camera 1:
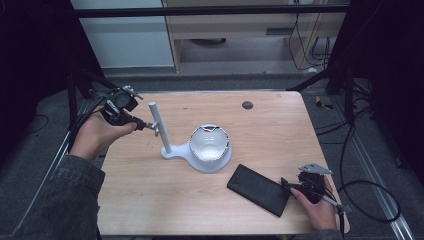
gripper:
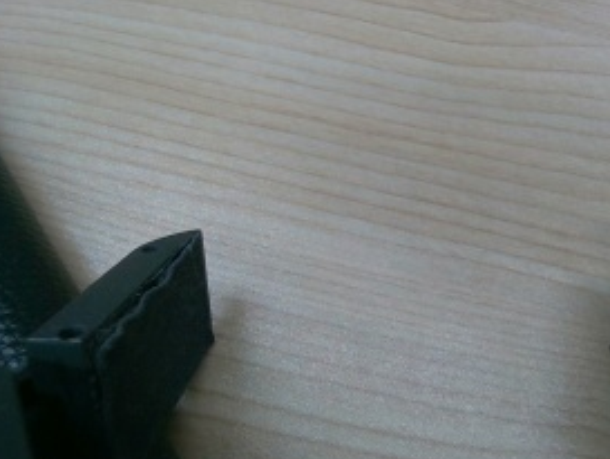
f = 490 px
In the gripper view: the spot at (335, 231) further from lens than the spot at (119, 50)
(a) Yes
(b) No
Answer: b
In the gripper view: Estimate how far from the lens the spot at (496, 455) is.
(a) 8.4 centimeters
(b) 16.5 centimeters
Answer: a
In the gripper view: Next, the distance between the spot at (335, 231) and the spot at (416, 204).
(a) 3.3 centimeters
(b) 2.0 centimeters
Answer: b
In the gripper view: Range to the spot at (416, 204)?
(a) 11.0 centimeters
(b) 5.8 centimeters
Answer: a
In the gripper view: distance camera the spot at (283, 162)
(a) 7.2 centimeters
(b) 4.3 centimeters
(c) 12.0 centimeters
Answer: c
